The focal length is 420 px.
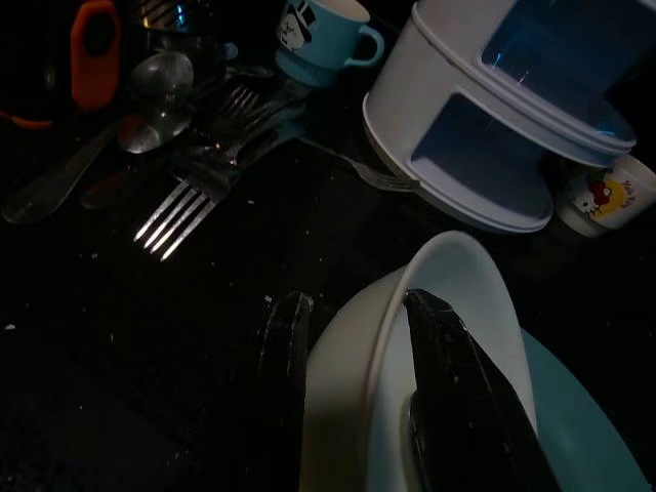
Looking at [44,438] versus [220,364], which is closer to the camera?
[44,438]

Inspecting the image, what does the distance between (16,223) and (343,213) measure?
0.676ft

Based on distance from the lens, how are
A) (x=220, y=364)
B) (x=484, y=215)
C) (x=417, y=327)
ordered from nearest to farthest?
1. (x=417, y=327)
2. (x=220, y=364)
3. (x=484, y=215)

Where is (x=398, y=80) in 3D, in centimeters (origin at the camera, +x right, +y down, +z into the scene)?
(6.2, -14.6, 37.7)

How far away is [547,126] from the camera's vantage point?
31.6 centimetres

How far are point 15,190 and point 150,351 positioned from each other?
0.118 meters

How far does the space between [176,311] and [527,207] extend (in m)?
0.358

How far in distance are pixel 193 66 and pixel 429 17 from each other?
0.200m

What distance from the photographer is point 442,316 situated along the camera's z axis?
9.2cm

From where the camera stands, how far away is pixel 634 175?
0.471m

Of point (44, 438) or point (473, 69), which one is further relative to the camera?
point (473, 69)

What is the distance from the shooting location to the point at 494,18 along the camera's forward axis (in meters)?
0.300

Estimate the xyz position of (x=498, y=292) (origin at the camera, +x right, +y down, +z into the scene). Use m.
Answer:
(0.071, 0.021, 0.174)

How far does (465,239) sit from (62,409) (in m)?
0.175

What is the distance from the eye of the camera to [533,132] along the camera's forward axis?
32.0 centimetres

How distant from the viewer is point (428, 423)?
8.2cm

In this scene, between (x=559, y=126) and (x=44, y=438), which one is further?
(x=559, y=126)

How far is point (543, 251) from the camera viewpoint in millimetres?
420

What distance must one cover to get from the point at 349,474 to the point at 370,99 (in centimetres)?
39.1

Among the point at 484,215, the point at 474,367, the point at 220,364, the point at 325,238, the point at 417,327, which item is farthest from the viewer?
the point at 484,215

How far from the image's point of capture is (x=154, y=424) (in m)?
0.180

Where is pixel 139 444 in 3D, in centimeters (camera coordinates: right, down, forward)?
(-8.0, 8.5, 17.4)

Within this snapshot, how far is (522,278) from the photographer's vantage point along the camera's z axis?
0.373 m
